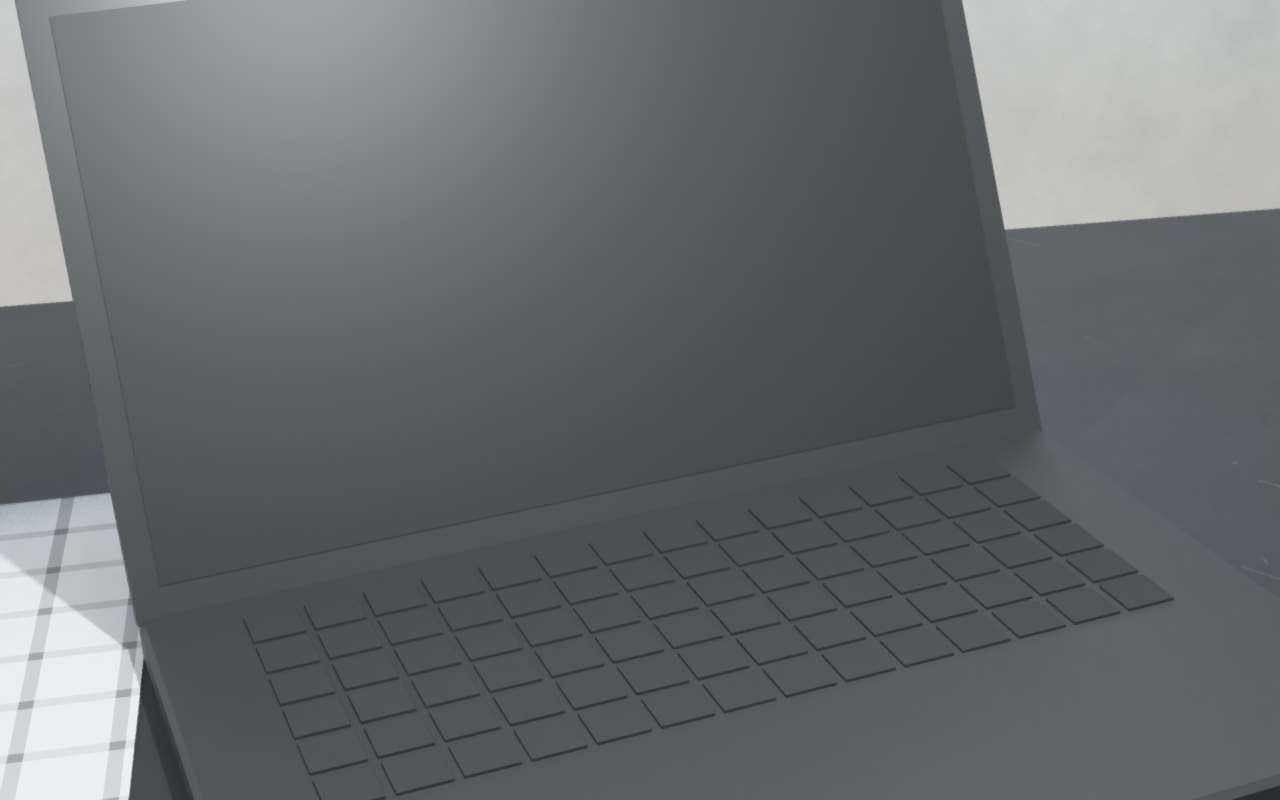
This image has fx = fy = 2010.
Operator: nearer the camera? pixel (408,738) or the laptop at (606,415)
Robot: pixel (408,738)
Operator: By how much does the camera's distance to pixel (1244,109) exceed its distance to pixel (265,355)?
Robot: 42.2 cm
Operator: How far off is pixel (1219,306) from whoever took this picture?
Robot: 86.4 cm
